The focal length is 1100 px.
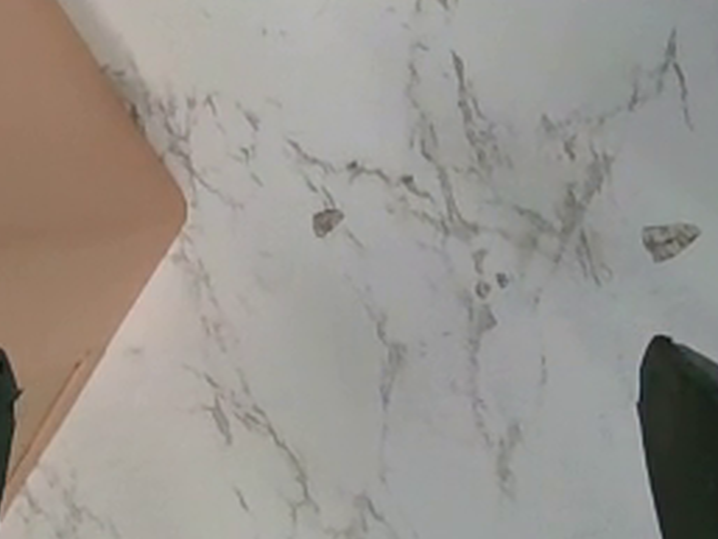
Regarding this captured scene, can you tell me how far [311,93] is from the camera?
25.0 cm

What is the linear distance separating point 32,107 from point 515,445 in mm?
150

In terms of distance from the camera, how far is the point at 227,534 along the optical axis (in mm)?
305

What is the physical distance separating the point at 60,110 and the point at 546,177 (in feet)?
0.453

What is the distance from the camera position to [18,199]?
26.0cm

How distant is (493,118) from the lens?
0.217 metres

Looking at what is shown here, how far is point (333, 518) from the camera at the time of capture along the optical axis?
0.893ft

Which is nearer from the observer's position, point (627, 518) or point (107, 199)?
point (627, 518)

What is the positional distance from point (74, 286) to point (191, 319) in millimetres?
33

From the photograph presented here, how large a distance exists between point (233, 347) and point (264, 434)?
0.078 feet

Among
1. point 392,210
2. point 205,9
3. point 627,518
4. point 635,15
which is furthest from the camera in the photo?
point 205,9

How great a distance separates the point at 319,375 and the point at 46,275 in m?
0.072

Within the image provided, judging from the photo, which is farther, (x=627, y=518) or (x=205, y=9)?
(x=205, y=9)

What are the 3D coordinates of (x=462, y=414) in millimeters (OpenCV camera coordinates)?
(22, 31, 238)

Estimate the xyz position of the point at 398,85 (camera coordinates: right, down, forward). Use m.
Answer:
(0.008, -0.039, 0.232)

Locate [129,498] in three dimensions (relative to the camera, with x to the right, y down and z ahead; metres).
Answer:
(-0.070, 0.070, 0.336)

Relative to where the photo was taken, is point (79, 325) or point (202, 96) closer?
point (202, 96)

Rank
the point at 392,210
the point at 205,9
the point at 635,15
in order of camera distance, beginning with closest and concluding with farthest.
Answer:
1. the point at 635,15
2. the point at 392,210
3. the point at 205,9

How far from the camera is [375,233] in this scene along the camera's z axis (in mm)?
245

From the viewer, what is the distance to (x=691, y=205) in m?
0.192

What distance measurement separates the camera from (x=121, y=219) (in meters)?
0.276

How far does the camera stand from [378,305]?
249 millimetres

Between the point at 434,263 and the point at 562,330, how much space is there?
0.109ft
